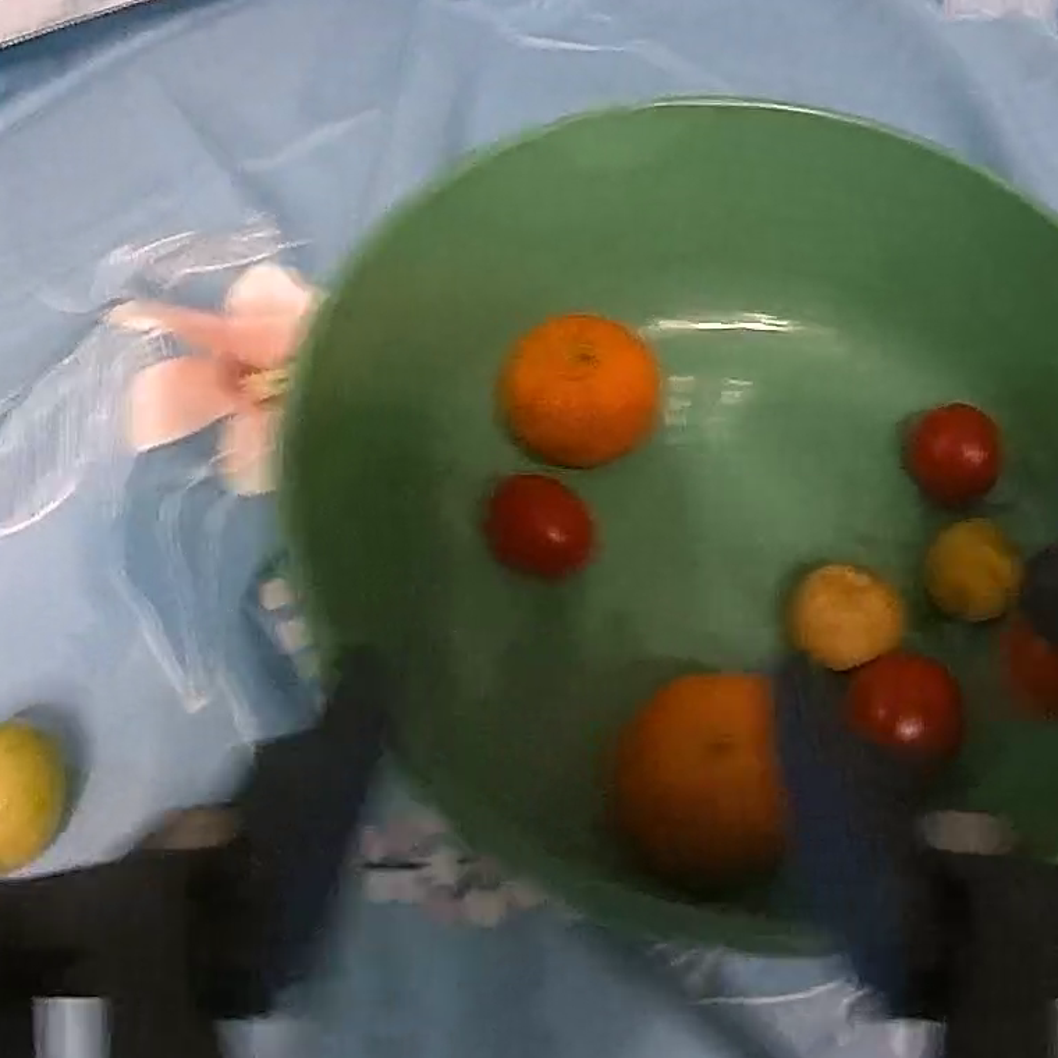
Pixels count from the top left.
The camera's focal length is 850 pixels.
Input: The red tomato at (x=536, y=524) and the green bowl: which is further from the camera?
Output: The green bowl
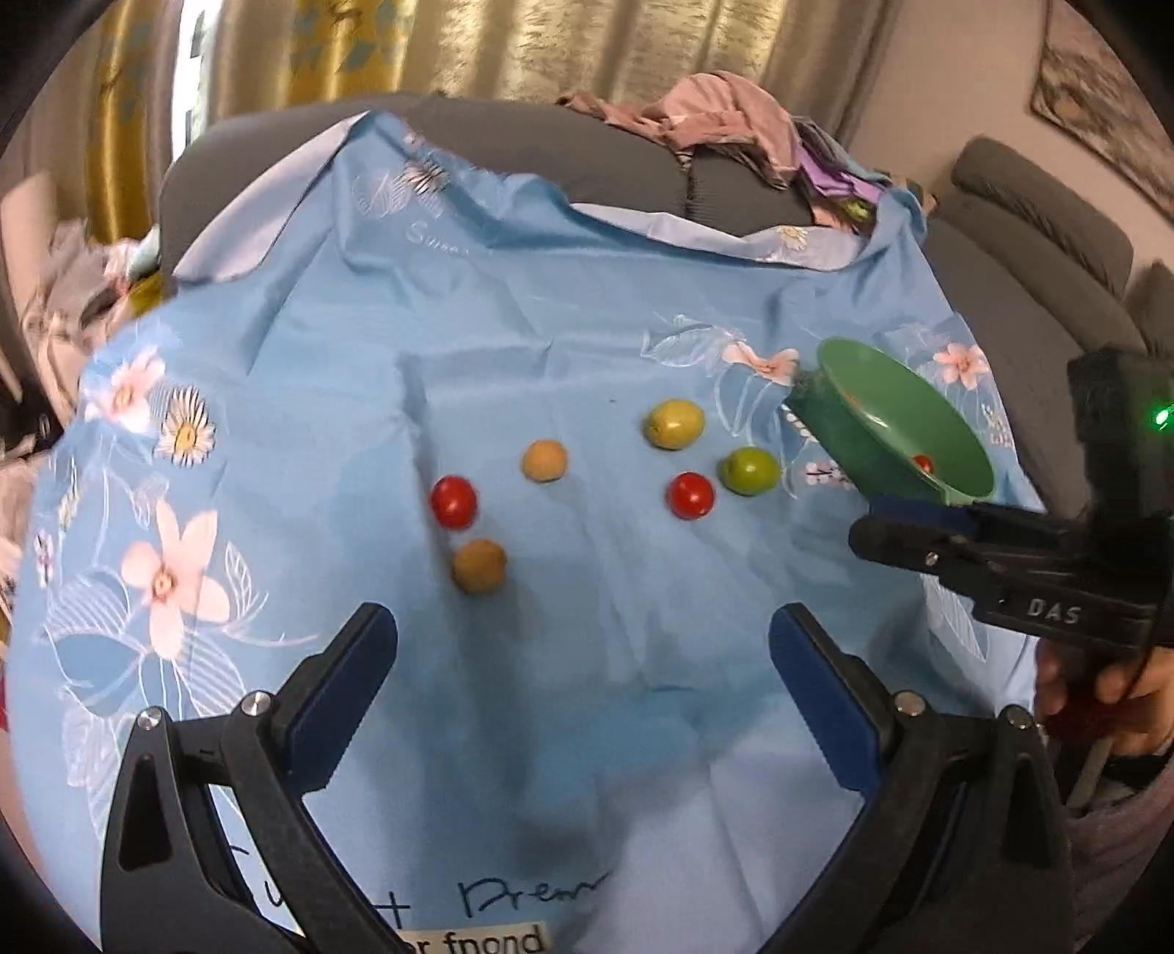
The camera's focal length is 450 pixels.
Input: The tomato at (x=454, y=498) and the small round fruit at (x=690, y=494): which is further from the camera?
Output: The small round fruit
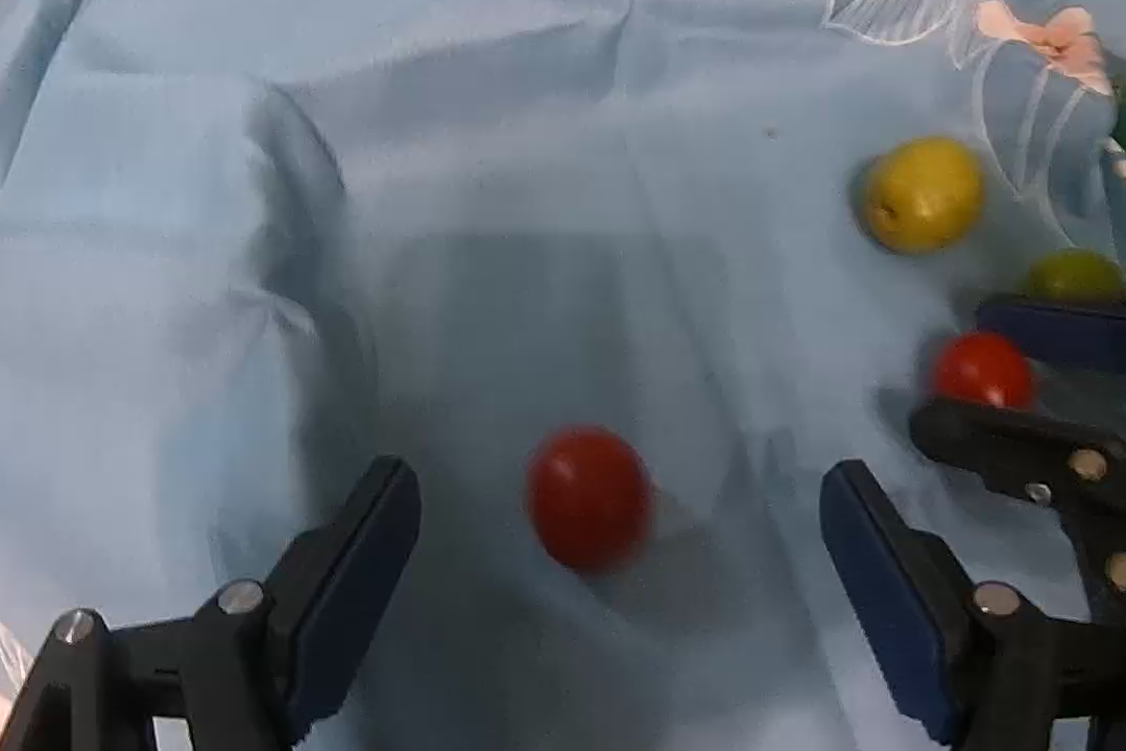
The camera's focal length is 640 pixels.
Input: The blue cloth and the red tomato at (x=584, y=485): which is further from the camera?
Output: The blue cloth
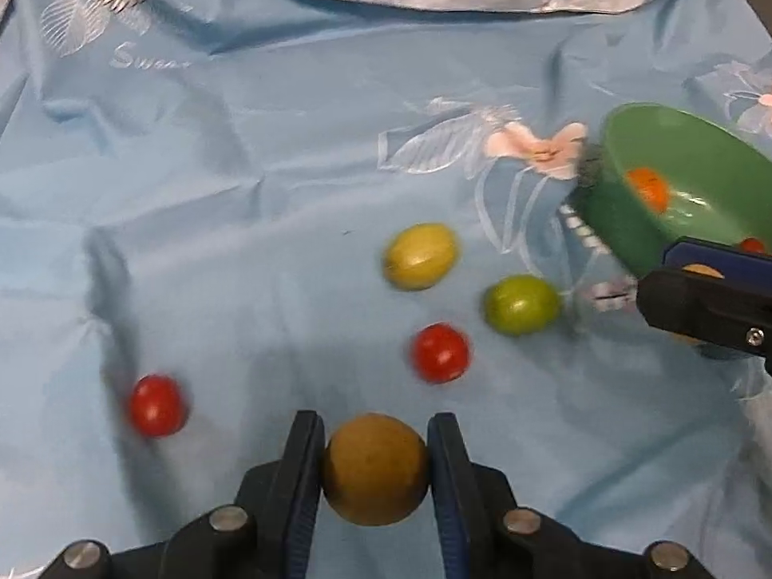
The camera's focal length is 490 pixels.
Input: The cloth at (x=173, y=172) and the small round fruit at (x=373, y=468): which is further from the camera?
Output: The cloth
